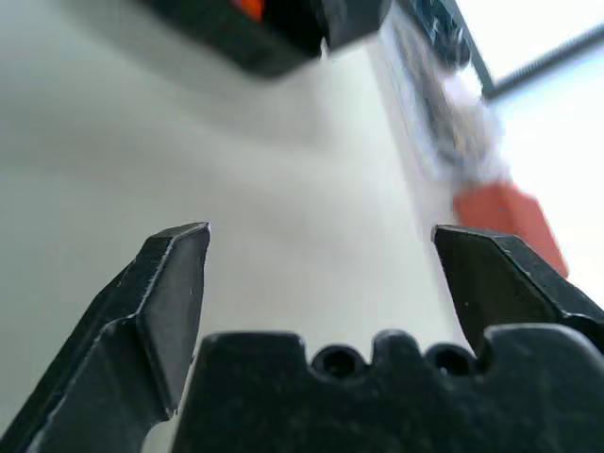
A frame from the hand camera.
Estimate depth: the spot at x=540, y=319. Give it in cm. No need to be exact. 6
Which of these is closer to the viewer: the spot at x=135, y=273 or the spot at x=419, y=133? spot at x=135, y=273
Compute the depth of the spot at x=578, y=71 in camera coordinates. Give it in cm. No need to be exact. 76
I'd like the distance from the camera to the spot at x=140, y=21. Give it in cm. No need to be exact. 14
